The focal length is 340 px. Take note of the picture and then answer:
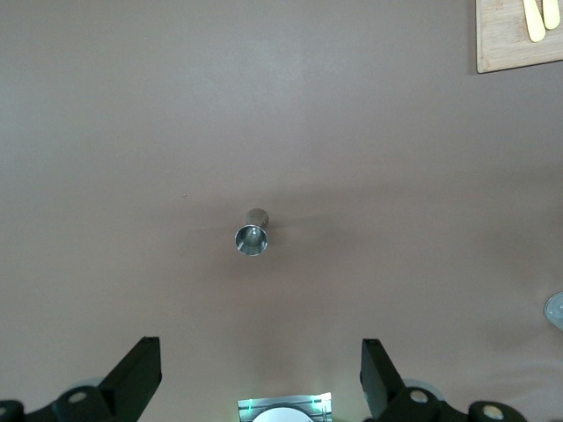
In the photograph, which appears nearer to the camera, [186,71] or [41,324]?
[186,71]

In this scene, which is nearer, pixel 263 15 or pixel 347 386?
pixel 263 15

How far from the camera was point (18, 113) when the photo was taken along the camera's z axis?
558mm

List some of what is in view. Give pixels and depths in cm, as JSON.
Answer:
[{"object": "metal jigger", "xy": [252, 236], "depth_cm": 53.9}]

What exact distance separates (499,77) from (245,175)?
0.447m

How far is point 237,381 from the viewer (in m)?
0.705

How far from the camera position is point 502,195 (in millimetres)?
604

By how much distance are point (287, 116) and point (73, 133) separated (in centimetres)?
36.0

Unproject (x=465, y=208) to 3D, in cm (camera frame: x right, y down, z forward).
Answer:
(32.6, -1.1, 61.0)

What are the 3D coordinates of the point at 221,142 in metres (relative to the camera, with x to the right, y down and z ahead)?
(-0.106, -0.121, 0.575)

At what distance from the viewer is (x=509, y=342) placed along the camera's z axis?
68.7 cm

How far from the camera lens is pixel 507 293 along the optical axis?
65.6 cm

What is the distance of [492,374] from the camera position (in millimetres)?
707

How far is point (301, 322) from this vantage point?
0.669 m

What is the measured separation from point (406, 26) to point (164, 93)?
400 mm

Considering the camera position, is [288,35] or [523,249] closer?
[288,35]

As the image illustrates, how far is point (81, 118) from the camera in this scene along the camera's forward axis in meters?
0.561

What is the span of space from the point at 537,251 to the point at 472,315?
169 mm
